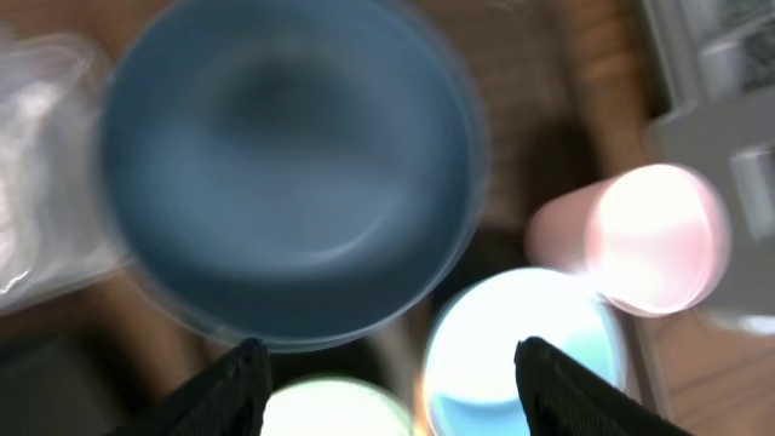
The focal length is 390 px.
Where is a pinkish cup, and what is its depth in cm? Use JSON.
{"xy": [633, 231], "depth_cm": 22.9}
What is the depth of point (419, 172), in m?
0.250
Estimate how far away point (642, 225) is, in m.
0.225
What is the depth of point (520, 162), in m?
0.284
